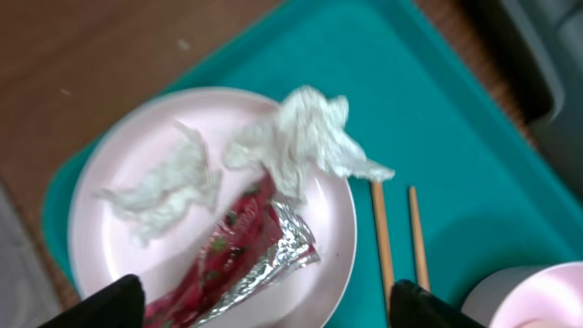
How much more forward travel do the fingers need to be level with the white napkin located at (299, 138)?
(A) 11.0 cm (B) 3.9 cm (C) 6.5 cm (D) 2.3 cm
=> (A)
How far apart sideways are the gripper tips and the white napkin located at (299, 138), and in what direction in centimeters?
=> right by 1.9 cm
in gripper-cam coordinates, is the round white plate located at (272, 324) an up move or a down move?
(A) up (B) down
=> (B)
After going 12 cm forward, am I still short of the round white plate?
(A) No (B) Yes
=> (A)
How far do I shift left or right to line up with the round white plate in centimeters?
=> right by 0.4 cm
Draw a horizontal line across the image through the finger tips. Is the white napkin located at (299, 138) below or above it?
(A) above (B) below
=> (A)
